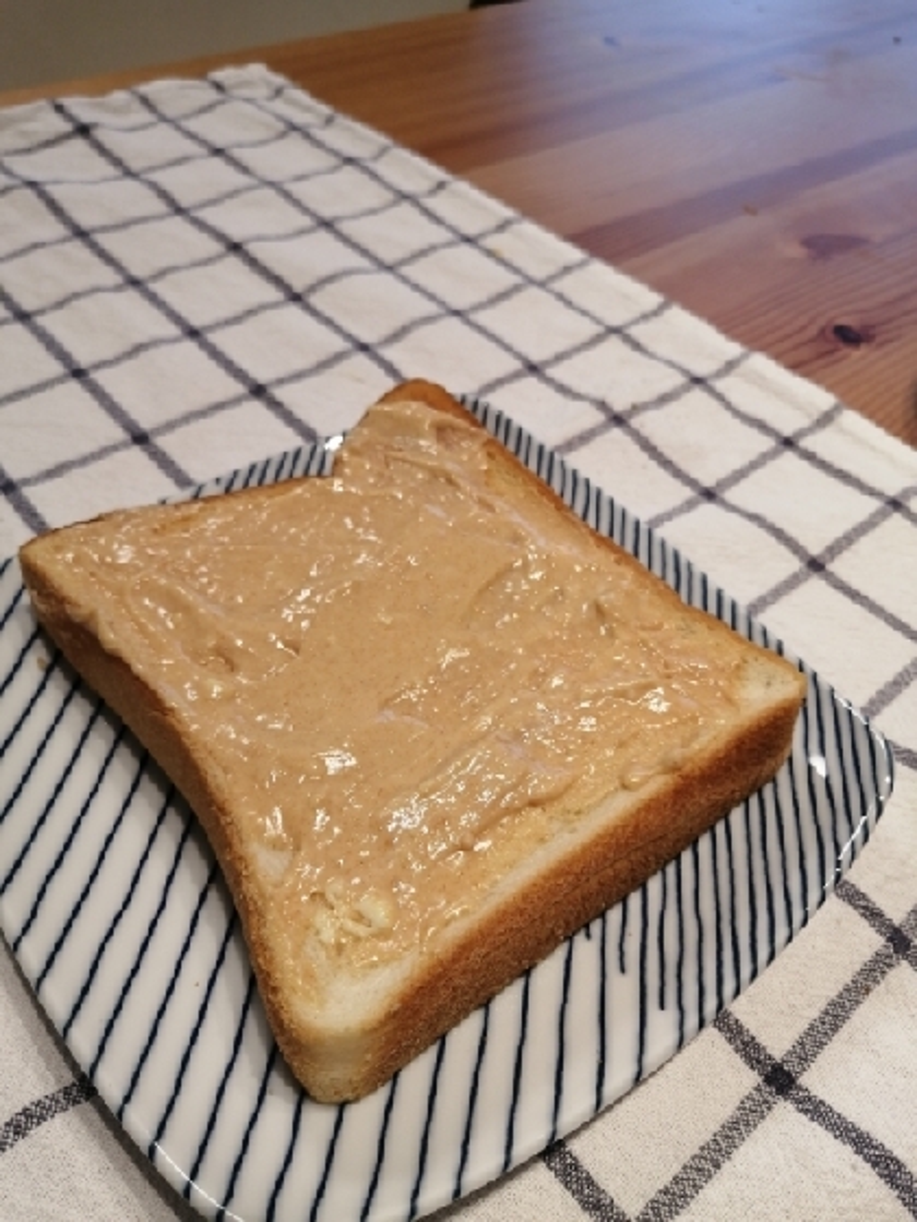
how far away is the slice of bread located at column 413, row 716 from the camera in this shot I'd estimate 29.4 centimeters.
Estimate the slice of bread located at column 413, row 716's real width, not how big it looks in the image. 11.4 centimeters
